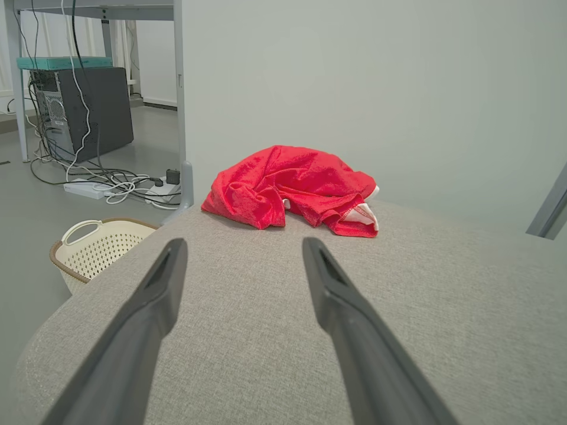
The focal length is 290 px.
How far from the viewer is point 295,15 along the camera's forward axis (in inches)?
27.24

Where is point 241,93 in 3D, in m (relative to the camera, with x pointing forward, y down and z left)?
(0.816, -0.336, 0.117)

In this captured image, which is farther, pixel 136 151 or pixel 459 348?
pixel 136 151

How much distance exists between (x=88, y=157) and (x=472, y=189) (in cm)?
168.6

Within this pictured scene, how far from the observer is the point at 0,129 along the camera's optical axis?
1843mm

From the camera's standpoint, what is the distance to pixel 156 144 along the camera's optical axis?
1952 millimetres

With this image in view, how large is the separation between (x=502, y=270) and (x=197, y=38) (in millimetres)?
848

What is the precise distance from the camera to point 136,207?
1229 millimetres

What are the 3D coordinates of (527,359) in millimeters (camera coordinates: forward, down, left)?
(250, 119, -197)

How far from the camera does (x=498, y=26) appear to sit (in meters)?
0.60

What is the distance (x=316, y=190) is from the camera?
46.4 cm

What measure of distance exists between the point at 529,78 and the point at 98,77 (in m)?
1.58

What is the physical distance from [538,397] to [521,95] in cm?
64.0

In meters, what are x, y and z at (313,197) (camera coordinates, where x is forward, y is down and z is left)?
(0.443, -0.022, -0.044)

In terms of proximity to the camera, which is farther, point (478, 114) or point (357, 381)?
point (478, 114)

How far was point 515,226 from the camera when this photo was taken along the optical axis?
0.75 metres

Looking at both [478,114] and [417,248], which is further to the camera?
[478,114]

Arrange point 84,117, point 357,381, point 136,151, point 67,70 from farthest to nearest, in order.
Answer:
point 136,151 → point 84,117 → point 67,70 → point 357,381

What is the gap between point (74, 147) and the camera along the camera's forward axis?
1356mm

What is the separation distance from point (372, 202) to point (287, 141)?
0.39 meters

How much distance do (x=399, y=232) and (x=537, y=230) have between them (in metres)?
0.55

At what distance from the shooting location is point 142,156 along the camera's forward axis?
1746 mm

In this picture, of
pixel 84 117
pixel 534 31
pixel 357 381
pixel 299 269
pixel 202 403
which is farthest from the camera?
pixel 84 117
